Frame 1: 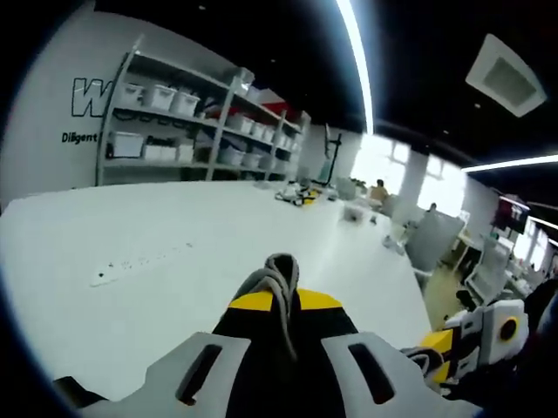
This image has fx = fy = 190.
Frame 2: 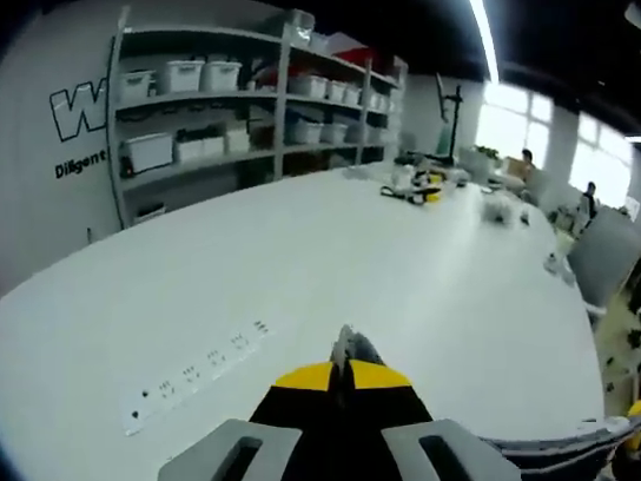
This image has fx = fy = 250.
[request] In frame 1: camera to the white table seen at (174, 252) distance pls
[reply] 1.1 feet
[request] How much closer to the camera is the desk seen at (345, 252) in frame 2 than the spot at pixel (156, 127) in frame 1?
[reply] 4.5 feet
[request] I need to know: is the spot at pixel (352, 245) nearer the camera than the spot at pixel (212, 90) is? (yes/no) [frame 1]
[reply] yes
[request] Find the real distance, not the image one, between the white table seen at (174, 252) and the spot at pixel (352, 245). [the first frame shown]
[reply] 2.0 feet
